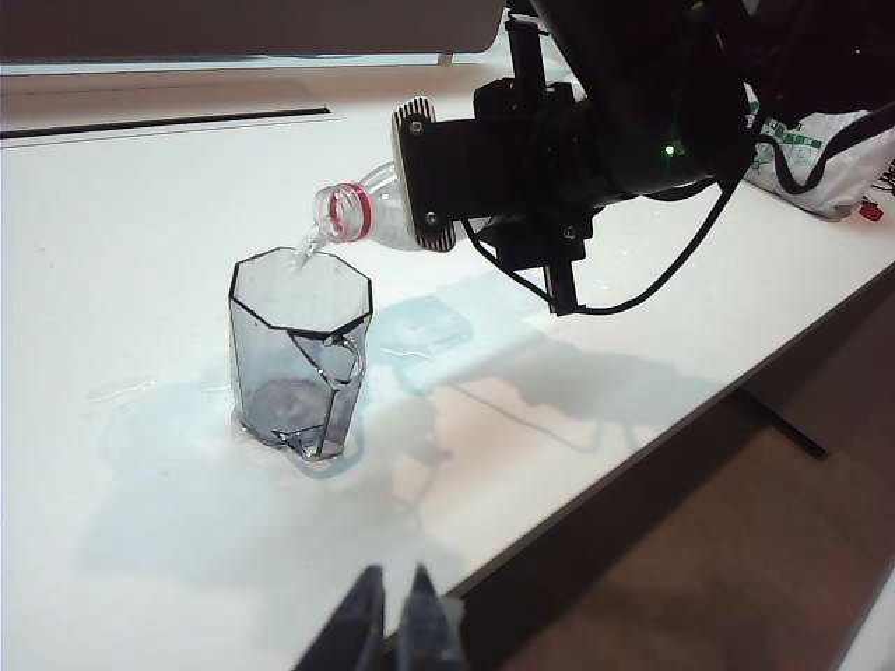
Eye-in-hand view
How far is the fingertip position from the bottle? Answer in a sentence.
The gap from the gripper tips to the bottle is around 27.9cm.

